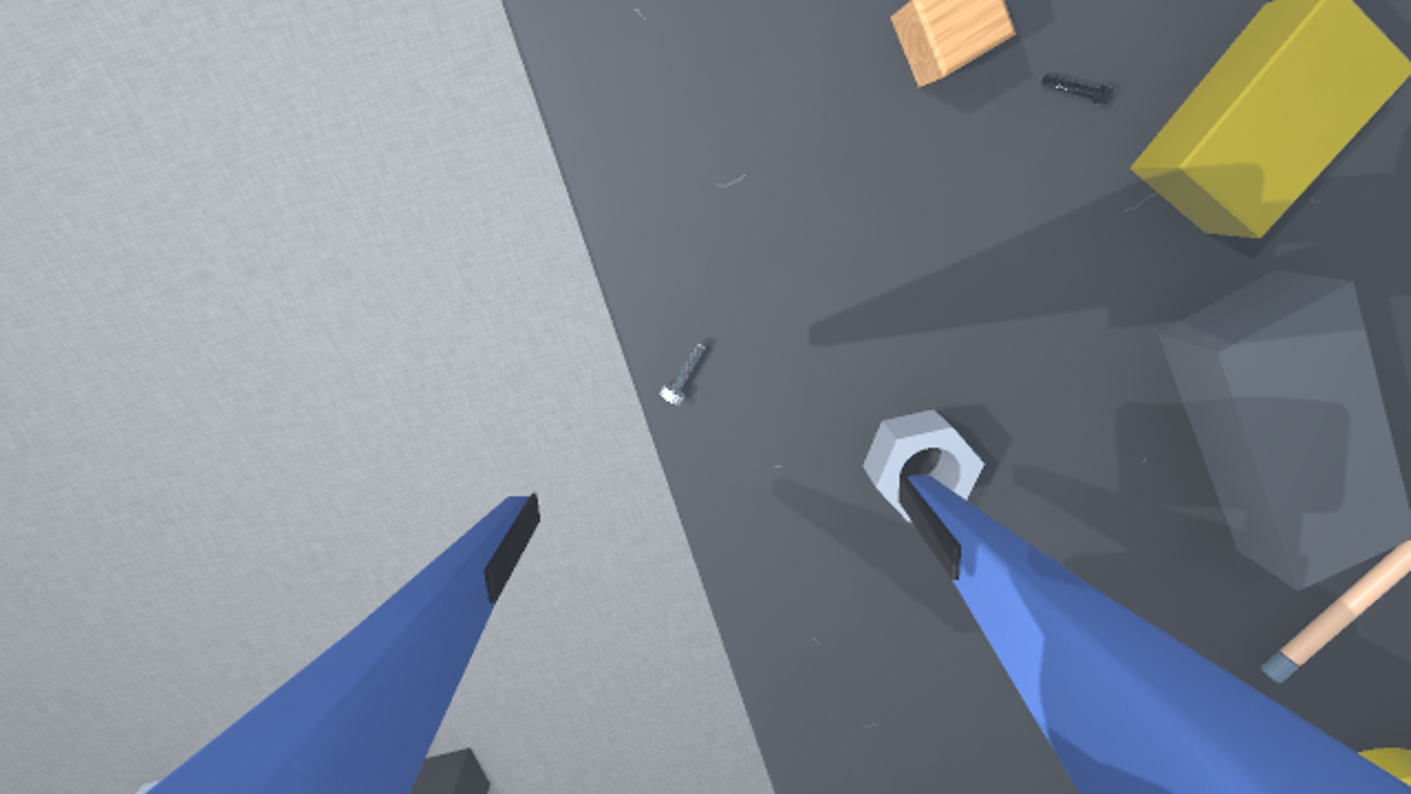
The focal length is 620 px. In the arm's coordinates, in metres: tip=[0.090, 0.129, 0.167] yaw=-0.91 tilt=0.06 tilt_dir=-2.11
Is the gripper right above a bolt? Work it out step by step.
Bolt: pixel (675, 389)
Going straight down, the gripper lands at: (705, 373)
Error right in the picture ≈ -0.013 m
Error up in the picture ≈ -0.004 m
Picture right, in the arm's axes = (cos(yaw), sin(yaw)) = (cos(-0.91), sin(-0.91)) = (0.614, -0.790)
Picture up, in the arm's axes = (-sin(yaw), cos(yaw)) = (0.790, 0.614)
Move = error right × picture right + error up × picture up = -0.013 × (0.614, -0.790) + (-0.004) × (0.790, 0.614) = (-0.011, 0.008) m
Target = tip + move = (0.090, 0.129) + (-0.011, 0.008) = (0.079, 0.137) m
Length of the move = √((-0.011)² + 0.008²) = 0.014 m
Lined up (within 0.02 m)? 0.014 < 0.02, so yes
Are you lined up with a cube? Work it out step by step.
Cube: pixel (949, 34)
Going straight down, the gripper lands at: (705, 373)
Error right in the picture ≈ 0.082 m
Error up in the picture ≈ 0.115 m
Picture right, in the arm's axes = (cos(yaw), sin(yaw)) = (cos(-0.91), sin(-0.91)) = (0.614, -0.790)
Picture up, in the arm's axes = (-sin(yaw), cos(yaw)) = (0.790, 0.614)
Move = error right × picture right + error up × picture up = 0.082 × (0.614, -0.790) + 0.115 × (0.790, 0.614) = (0.141, 0.006) m
Target = tip + move = (0.090, 0.129) + (0.141, 0.006) = (0.231, 0.135) m
Length of the move = √(0.141² + 0.006²) = 0.141 m
Lined up (within 0.02 m)? 0.141 ≥ 0.02, so no
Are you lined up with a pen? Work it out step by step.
Pen: pixel (1341, 614)
Going straight down, the gripper lands at: (705, 373)
Error right in the picture ≈ 0.298 m
Error up in the picture ≈ -0.137 m
Picture right, in the arm's axes = (cos(yaw), sin(yaw)) = (cos(-0.91), sin(-0.91)) = (0.614, -0.790)
Picture up, in the arm's axes = (-sin(yaw), cos(yaw)) = (0.790, 0.614)
Move = error right × picture right + error up × picture up = 0.298 × (0.614, -0.790) + (-0.137) × (0.790, 0.614) = (0.075, -0.320) m
Target = tip + move = (0.090, 0.129) + (0.075, -0.320) = (0.165, -0.191) m
Length of the move = √(0.075² + (-0.320)²) = 0.329 m
Lined up (within 0.02 m)? 0.329 ≥ 0.02, so no
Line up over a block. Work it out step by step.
Block: pixel (1273, 115)
Going straight down, the gripper lands at: (705, 373)
Error right in the picture ≈ 0.190 m
Error up in the picture ≈ 0.085 m
Picture right, in the arm's axes = (cos(yaw), sin(yaw)) = (cos(-0.91), sin(-0.91)) = (0.614, -0.790)
Picture up, in the arm's axes = (-sin(yaw), cos(yaw)) = (0.790, 0.614)
Move = error right × picture right + error up × picture up = 0.190 × (0.614, -0.790) + 0.085 × (0.790, 0.614) = (0.184, -0.098) m
Target = tip + move = (0.090, 0.129) + (0.184, -0.098) = (0.274, 0.031) m
Length of the move = √(0.184² + (-0.098)²) = 0.208 m
Lined up before moving (within 0.02 m)? 0.208 ≥ 0.02, so no
